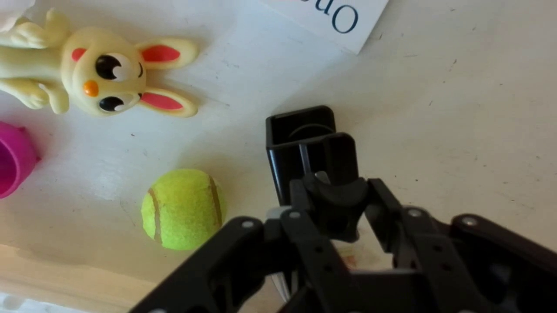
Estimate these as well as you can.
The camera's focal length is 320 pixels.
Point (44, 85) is 3.3 cm above the table.
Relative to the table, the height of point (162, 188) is 4.4 cm.
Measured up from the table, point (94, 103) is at 4.1 cm.
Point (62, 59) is 3.7 cm above the table.
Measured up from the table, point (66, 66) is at 4.2 cm.
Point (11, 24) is 4.4 cm above the table.
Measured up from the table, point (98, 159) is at 0.0 cm.
